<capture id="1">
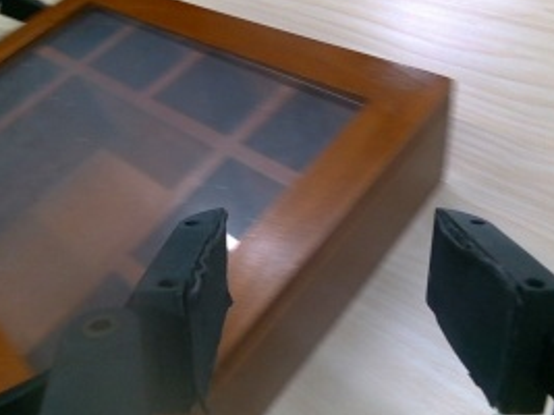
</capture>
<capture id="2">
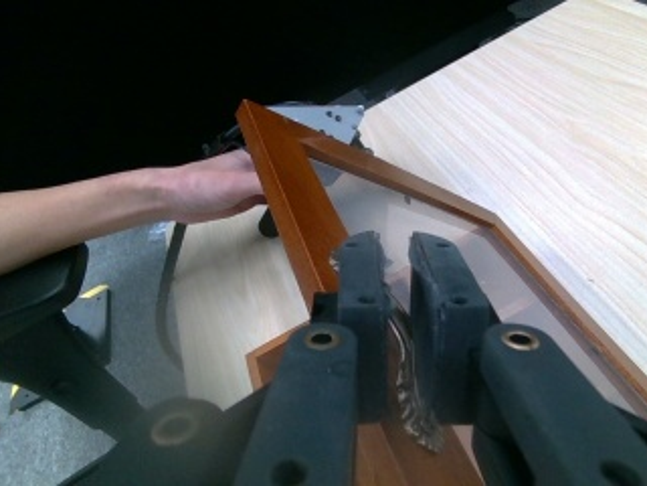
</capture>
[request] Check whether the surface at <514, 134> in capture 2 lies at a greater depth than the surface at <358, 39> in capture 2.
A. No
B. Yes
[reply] A. No
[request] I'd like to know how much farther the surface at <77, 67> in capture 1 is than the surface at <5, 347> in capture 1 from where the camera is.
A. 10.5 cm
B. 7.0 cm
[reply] A. 10.5 cm
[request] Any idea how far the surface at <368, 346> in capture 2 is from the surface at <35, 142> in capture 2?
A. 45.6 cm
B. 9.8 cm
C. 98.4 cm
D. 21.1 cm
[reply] C. 98.4 cm
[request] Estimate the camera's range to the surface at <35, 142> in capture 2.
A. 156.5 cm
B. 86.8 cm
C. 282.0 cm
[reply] B. 86.8 cm
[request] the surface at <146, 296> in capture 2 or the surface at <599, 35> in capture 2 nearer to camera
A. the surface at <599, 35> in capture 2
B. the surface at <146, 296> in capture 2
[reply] A. the surface at <599, 35> in capture 2
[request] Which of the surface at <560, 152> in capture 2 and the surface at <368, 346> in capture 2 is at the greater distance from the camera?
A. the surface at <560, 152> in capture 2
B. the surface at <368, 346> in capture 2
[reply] A. the surface at <560, 152> in capture 2
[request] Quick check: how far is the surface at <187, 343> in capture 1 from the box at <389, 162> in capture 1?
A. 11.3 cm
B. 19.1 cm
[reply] A. 11.3 cm
